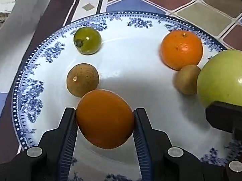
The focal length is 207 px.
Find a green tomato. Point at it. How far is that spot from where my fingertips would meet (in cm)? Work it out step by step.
Where the fingertips would meet: pixel (104, 115), depth ≈ 13.1 cm
Green tomato: pixel (87, 40), depth ≈ 19.5 cm
Ahead = object depth − fingertip depth = 19.5 − 13.1 = 6.4 cm
Right of the fingertips ≈ -1.6 cm
Down from the fingertips ≈ -5.5 cm
Straight-line distance = √(ahead² + right² + down²) = √(6.4² + (-1.6)² + (-5.5)²) = 8.6 cm
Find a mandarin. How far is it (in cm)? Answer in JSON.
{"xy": [182, 49], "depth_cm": 17.4}
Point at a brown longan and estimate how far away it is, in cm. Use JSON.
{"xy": [83, 79], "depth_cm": 15.7}
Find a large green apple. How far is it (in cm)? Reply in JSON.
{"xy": [231, 78], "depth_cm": 10.5}
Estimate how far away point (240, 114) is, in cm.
9.1
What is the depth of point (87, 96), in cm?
11.3
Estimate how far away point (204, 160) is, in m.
0.121
